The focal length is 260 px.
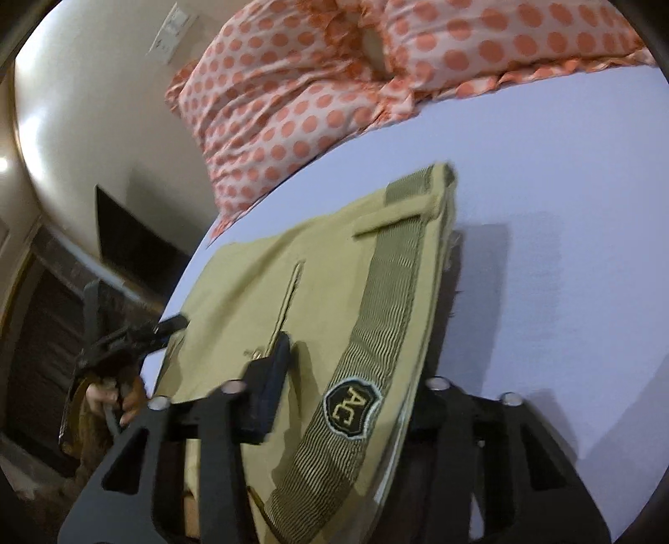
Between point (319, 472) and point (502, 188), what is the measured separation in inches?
6.55

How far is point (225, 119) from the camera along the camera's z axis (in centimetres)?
41.5

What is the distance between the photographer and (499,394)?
0.249 feet

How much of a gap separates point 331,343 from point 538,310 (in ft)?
0.29

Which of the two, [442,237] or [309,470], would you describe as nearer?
[309,470]

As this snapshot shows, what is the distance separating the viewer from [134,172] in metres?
0.74

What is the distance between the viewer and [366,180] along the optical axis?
23.3 centimetres

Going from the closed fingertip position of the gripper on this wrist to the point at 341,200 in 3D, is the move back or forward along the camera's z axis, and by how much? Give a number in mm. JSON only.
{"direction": "forward", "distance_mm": 111}

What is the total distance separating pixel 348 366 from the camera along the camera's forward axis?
3.51 inches

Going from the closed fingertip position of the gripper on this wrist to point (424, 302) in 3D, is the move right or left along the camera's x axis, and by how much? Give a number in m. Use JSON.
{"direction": "right", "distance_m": 0.029}

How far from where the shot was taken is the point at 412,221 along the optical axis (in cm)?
10.4

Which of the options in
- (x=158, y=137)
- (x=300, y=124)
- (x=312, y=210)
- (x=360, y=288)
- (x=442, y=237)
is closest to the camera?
(x=442, y=237)

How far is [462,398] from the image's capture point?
0.07 meters

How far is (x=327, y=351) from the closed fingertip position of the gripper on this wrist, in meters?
0.03

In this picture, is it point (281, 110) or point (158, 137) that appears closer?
point (281, 110)

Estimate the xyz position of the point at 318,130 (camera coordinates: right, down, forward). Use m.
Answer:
(-0.023, -0.203, 0.330)

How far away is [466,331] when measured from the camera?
0.10 m

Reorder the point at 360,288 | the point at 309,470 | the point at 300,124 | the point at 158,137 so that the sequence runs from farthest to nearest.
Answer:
the point at 158,137 → the point at 300,124 → the point at 360,288 → the point at 309,470

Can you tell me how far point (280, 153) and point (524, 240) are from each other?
0.36 meters

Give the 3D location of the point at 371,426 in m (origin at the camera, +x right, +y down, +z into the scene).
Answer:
(0.011, 0.047, 0.068)

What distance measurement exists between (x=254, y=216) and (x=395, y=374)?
0.40m

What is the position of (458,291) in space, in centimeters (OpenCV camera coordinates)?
(6.0, 1.0, 11.4)

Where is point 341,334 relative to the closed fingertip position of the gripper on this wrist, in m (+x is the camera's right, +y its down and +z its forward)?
(0.002, -0.011, -0.025)

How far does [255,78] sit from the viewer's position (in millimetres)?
344

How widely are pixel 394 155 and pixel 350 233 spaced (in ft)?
0.45

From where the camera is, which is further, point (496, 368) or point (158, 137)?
point (158, 137)

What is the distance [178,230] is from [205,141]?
0.70 m
